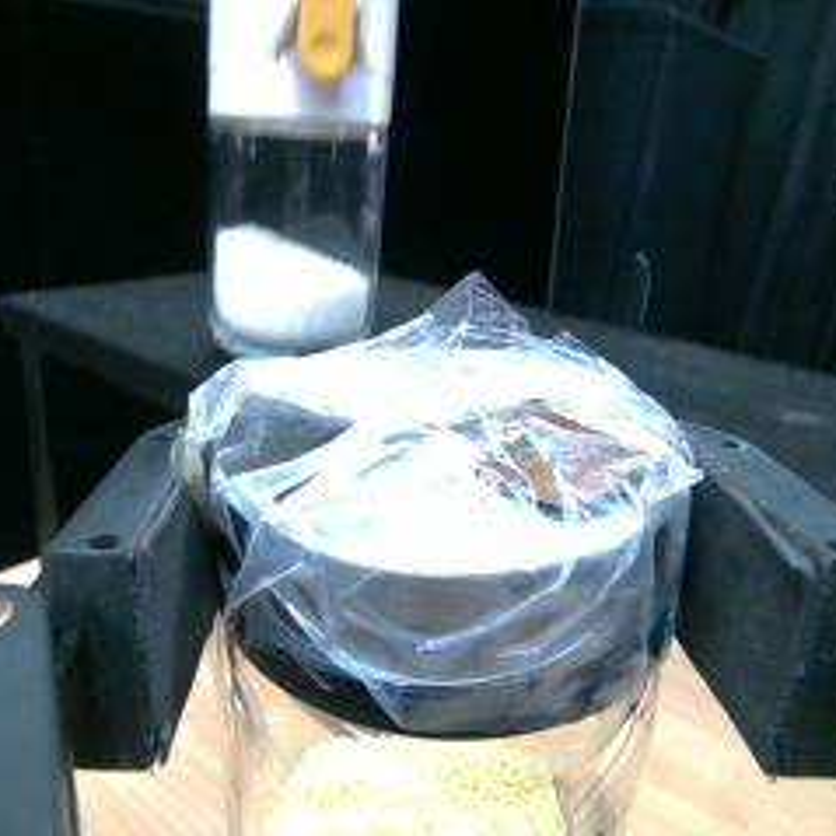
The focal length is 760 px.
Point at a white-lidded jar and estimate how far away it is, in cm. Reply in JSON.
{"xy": [302, 47], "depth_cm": 21.0}
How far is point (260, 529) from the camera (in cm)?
6.3
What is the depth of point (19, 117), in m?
1.05
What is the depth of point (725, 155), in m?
1.76
